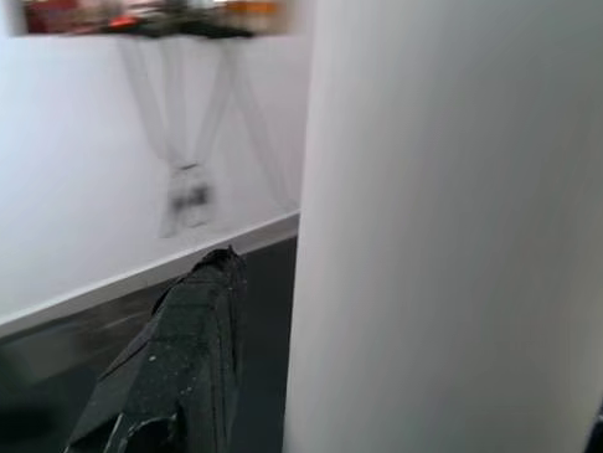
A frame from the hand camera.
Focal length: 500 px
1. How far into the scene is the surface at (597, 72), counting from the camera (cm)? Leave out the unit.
4.1
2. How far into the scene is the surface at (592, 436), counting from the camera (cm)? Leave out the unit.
5.9
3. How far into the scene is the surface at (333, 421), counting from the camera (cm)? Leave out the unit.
6.2
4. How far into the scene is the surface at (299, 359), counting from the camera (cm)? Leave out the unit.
6.4
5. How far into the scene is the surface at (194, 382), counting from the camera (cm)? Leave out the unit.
6.4
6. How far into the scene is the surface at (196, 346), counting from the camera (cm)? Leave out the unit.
6.8
